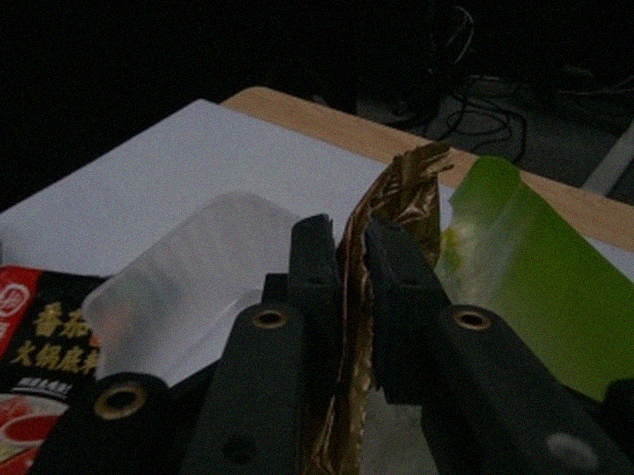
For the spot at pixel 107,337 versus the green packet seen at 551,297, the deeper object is the spot at pixel 107,337.
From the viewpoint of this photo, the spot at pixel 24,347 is 305 millimetres away.
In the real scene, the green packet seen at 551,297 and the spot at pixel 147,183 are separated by 437 millimetres, point to point.
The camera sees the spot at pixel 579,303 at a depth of 101 millimetres.
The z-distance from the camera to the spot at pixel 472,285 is 155 millimetres.
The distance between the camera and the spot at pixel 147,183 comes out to 465 millimetres.
